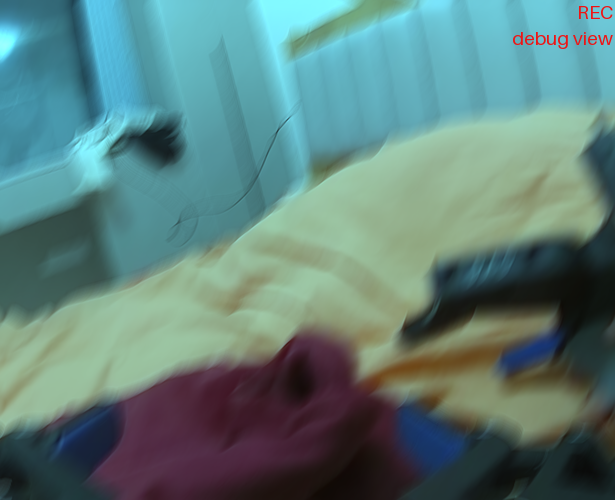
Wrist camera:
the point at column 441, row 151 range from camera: 62.0 centimeters
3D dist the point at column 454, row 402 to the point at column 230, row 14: 219.6 centimeters
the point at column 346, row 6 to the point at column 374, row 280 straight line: 149.8 centimeters
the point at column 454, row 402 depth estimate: 30.6 centimeters
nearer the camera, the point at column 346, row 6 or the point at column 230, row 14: the point at column 346, row 6
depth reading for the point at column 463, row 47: 100.2 centimeters
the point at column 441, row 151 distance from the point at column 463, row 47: 59.2 centimeters
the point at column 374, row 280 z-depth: 50.2 centimeters
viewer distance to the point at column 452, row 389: 32.6 centimeters
